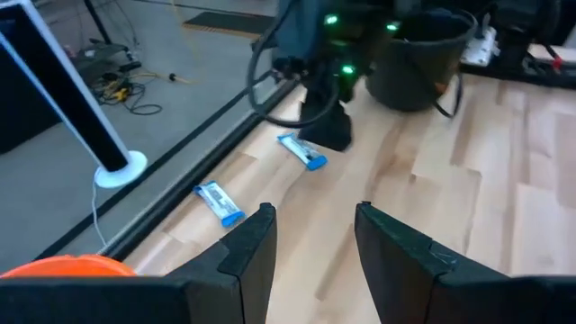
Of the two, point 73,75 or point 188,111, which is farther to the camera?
point 188,111

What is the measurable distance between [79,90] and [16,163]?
1013mm

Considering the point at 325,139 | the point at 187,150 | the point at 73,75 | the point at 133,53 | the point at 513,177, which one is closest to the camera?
the point at 325,139

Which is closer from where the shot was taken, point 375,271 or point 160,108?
point 375,271

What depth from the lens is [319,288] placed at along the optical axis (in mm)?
319

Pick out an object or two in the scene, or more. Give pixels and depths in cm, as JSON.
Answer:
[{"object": "black bucket", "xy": [423, 58], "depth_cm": 43.1}]

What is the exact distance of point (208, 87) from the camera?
7.616 ft

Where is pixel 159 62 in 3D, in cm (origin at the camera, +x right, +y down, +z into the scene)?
(-123.3, -96.4, 273.0)

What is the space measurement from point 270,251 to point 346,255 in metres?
0.277

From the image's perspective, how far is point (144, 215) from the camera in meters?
0.391

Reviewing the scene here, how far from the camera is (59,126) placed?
213.9 cm

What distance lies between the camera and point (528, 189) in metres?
0.383

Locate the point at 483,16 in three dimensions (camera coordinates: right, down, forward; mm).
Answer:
(408, -313, 608)

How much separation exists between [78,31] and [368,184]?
3519mm

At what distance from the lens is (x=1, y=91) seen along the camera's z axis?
1.852 m

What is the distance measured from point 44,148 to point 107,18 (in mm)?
1709

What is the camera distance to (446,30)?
49.8 cm

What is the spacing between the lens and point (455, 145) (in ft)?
1.483
